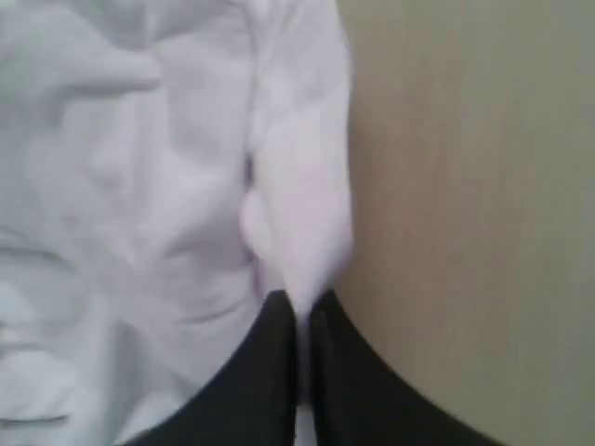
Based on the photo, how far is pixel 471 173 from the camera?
0.178 meters

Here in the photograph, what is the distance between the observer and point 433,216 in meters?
0.190

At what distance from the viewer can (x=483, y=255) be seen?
0.192 m

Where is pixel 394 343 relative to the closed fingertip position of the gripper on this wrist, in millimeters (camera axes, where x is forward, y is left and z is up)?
(106, -47, -37)

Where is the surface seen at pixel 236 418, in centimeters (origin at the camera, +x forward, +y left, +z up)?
(6.4, 0.8, -3.0)

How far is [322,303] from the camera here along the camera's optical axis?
0.345ft

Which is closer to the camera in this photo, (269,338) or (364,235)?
(269,338)

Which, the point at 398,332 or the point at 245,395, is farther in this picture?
the point at 398,332

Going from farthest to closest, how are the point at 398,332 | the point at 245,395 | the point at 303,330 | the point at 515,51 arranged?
the point at 398,332, the point at 515,51, the point at 303,330, the point at 245,395

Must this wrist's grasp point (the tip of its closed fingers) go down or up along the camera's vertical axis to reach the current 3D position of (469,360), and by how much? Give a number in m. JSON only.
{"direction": "down", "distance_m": 0.043}

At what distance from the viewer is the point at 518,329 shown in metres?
0.204

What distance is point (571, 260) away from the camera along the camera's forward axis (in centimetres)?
18.3

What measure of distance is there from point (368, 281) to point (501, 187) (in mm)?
72

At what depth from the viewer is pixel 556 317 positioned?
0.196 meters

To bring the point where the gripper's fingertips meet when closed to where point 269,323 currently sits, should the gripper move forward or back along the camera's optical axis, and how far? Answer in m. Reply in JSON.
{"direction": "back", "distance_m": 0.024}

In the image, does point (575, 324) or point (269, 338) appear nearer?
point (269, 338)

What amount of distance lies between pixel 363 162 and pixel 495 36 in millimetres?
64

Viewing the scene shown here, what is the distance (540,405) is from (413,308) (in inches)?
3.07

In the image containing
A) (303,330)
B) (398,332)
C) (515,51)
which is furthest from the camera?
(398,332)

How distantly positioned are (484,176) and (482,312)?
0.066 m

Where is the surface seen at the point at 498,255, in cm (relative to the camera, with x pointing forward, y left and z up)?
(19.0, -8.4, -2.2)

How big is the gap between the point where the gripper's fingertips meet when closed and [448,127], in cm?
9.7

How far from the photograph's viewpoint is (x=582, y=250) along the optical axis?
18.0 centimetres

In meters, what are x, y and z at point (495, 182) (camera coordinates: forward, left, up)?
(0.177, -0.077, 0.008)

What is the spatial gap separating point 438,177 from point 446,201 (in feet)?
0.037

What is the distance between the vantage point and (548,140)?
166mm

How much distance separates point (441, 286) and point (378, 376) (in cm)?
13.8
